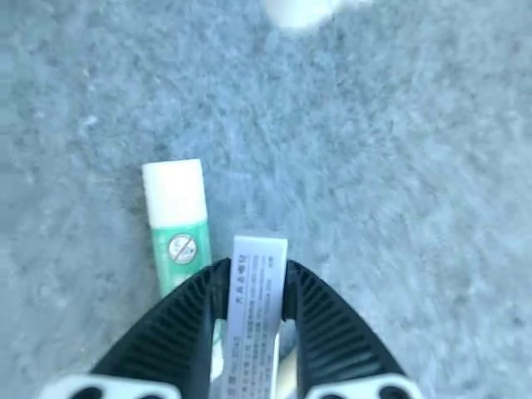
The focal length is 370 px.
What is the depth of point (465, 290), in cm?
15.0
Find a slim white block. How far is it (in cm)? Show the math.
Pixel: (258, 325)
Endpoints: (227, 315), (281, 320)
Apparent size = √((281 - 227)² + (320 - 315)²) = 54 px
True size ≈ 1.7 cm
Distance = focal length · true size / apparent size = 370 · 1.7 / 54 = 11.6 cm
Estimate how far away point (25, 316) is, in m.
0.15
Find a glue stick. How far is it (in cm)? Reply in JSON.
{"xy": [176, 220], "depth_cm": 12.6}
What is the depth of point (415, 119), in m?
0.14
